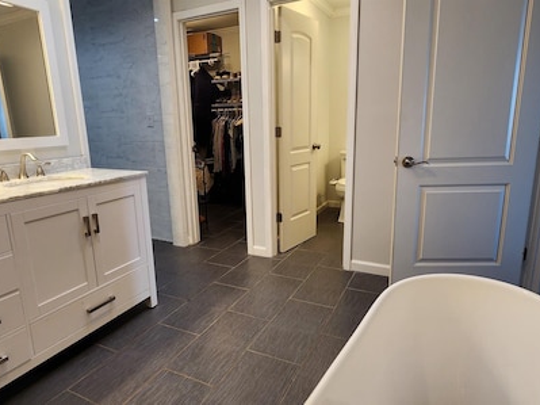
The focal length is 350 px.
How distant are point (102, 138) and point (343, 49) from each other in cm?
292

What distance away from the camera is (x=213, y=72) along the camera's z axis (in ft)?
15.9

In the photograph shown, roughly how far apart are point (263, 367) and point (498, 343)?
3.26 ft

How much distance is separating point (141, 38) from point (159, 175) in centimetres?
122

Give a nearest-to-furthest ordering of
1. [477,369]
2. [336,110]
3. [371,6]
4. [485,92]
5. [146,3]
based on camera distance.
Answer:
[477,369] → [485,92] → [371,6] → [146,3] → [336,110]

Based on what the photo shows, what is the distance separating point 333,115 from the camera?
14.5 feet

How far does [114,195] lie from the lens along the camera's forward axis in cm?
190

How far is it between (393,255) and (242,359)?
3.87 feet

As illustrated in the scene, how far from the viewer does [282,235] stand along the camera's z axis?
3140 mm

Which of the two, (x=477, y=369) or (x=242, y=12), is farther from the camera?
(x=242, y=12)

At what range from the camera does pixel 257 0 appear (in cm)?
267

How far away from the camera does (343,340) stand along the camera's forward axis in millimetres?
1923

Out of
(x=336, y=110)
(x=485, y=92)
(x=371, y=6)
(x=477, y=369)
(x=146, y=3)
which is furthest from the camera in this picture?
(x=336, y=110)

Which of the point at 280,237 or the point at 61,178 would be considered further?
the point at 280,237

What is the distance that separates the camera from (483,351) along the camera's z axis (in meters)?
1.35

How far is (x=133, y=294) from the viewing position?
209cm

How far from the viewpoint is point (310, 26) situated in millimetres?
3216

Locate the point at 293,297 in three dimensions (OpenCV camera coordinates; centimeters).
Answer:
(15, 65, 239)

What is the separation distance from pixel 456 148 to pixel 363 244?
0.98m

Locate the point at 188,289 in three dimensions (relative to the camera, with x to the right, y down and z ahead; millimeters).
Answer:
(-597, 631, 2514)

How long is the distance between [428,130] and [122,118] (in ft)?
8.79

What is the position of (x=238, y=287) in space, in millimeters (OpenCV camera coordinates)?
(-233, 622, 2534)

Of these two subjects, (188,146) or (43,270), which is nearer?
(43,270)
